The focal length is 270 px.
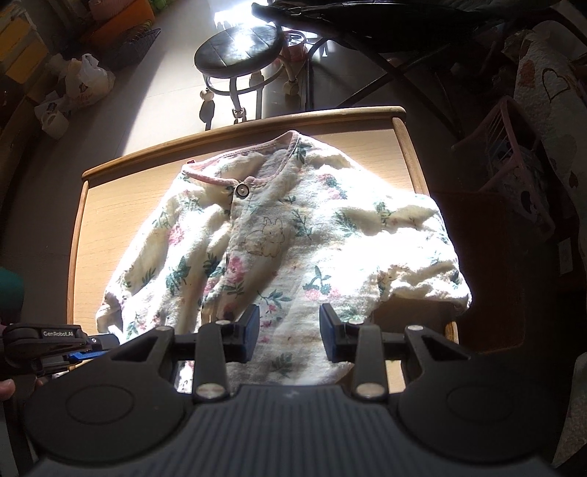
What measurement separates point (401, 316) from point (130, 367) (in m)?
0.249

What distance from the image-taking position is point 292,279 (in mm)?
261

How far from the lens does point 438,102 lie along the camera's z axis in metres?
0.881

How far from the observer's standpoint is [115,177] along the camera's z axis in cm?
34.5

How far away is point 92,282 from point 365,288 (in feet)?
1.122

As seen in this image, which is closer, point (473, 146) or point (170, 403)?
point (170, 403)

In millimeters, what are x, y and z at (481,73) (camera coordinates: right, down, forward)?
(878, -782, 830)

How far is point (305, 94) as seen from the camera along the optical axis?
0.948 meters

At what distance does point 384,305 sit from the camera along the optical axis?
0.255m

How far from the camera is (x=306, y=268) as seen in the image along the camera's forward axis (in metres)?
0.264

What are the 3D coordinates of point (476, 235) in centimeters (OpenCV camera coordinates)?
(50.1, -2.5, 61.4)

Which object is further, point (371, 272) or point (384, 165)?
point (384, 165)

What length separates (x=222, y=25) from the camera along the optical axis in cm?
127.8

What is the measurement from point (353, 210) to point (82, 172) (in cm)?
133.4

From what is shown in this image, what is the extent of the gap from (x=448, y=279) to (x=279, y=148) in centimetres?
24.2

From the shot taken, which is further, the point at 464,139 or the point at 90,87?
the point at 90,87

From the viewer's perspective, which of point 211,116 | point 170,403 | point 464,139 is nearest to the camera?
point 170,403

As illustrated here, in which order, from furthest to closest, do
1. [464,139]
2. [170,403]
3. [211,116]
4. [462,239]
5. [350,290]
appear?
1. [211,116]
2. [464,139]
3. [462,239]
4. [350,290]
5. [170,403]

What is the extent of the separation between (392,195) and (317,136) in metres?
0.119

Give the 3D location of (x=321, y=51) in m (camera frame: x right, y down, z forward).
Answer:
(0.148, -0.916, 1.053)

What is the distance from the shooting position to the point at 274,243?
0.271 m

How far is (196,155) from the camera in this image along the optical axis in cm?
33.7

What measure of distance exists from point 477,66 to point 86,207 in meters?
1.546
